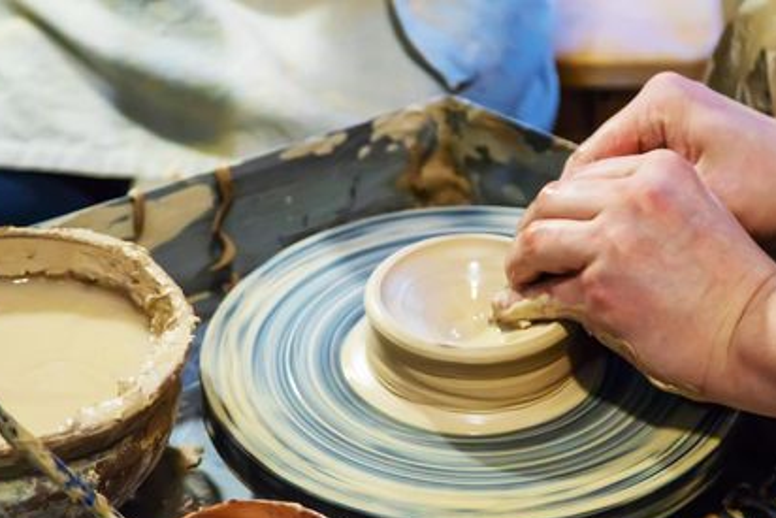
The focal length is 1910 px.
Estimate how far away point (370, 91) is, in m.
1.429
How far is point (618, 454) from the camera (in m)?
1.015
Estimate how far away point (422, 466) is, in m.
1.005
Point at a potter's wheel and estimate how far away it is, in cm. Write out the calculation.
Position in the image: (417, 464)
Edge pixels: (206, 343), (680, 505)
Apparent size = √((680 − 206)² + (505 − 343)²) = 501 px
Real size ≈ 26.8 cm
Depth = focal length × real size / apparent size = 1910 × 26.8 / 501 = 102.2 cm
